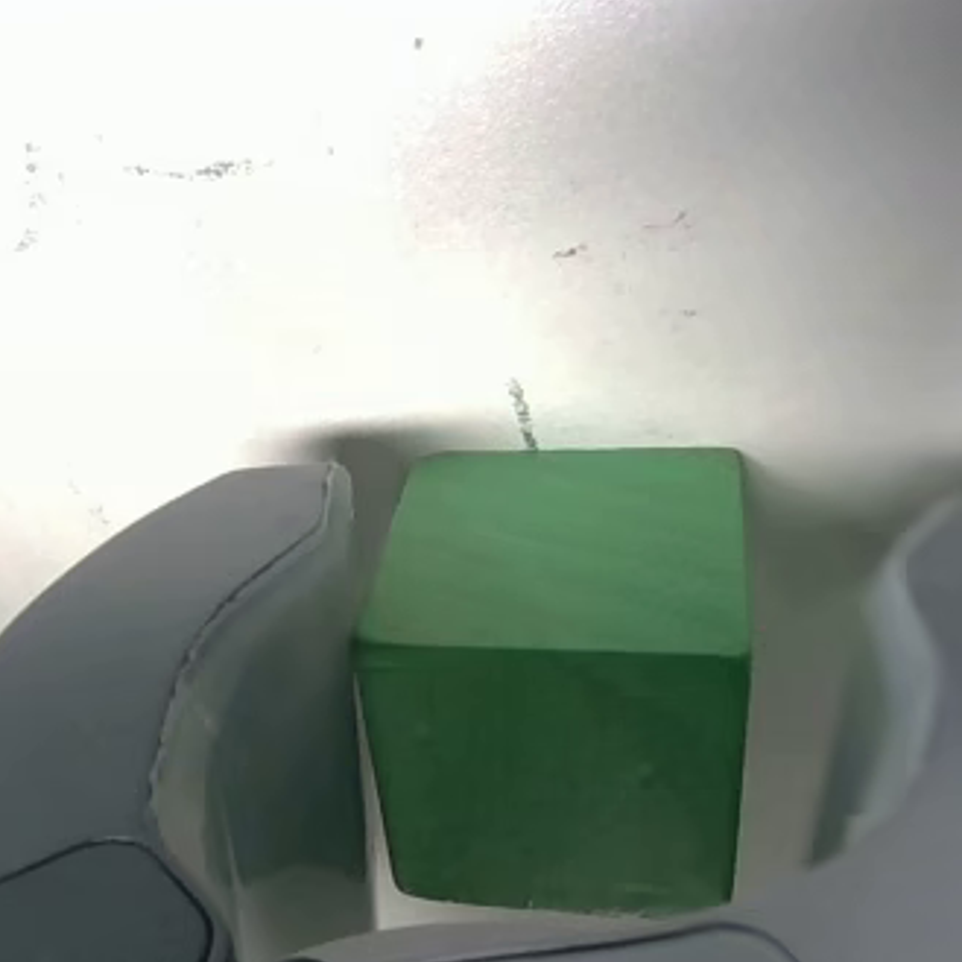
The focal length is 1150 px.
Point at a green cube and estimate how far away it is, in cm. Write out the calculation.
Position in the image: (565, 682)
Edge pixels: (358, 681), (750, 681)
Span in the image = 750 - 358 = 392 px
True span ≈ 3.8 cm
Depth = focal length × true span / span in the image = 1150 × 3.8 / 392 = 11.1 cm
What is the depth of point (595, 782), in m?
0.117
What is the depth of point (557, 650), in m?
0.110
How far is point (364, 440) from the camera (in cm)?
14.8
